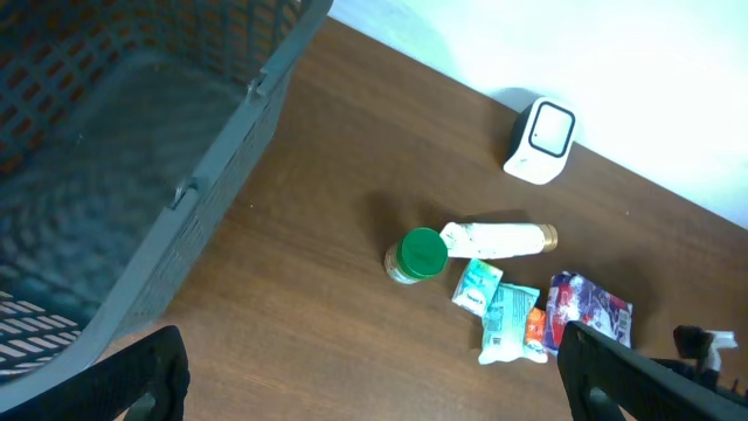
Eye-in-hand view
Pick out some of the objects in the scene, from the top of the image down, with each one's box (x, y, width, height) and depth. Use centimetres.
gray plastic basket: [0, 0, 332, 412], 50.1 cm
white plastic device: [504, 97, 73, 88], 64.3 cm
white bottle: [439, 222, 118, 38], 59.2 cm
jar with green lid: [385, 228, 63, 56], 50.1 cm
teal snack packet: [452, 258, 52, 60], 57.3 cm
purple snack packet: [542, 271, 90, 83], 59.0 cm
teal snack packet: [478, 284, 62, 81], 56.6 cm
orange snack packet: [524, 308, 24, 56], 57.6 cm

